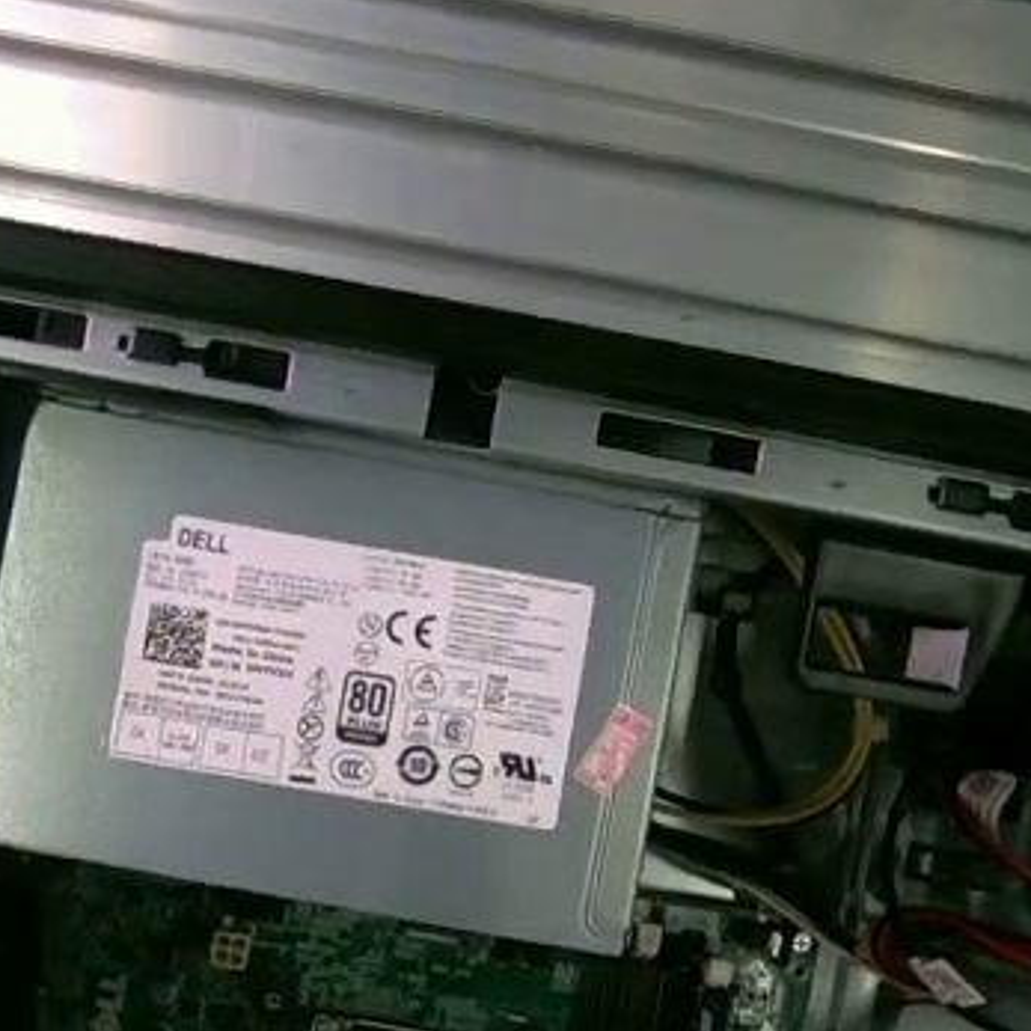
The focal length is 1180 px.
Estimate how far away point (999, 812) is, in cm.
28.3
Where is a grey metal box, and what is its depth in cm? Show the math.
Pixel: (10, 768)
Opposite edges: (242, 886), (321, 448)
Apparent size = √((321 − 242)² + (886 − 448)²) = 445 px
Real size ≈ 7.6 cm
Depth = focal length × real size / apparent size = 1180 × 7.6 / 445 = 20.2 cm
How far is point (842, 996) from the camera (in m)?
0.346
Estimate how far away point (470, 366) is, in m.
0.192
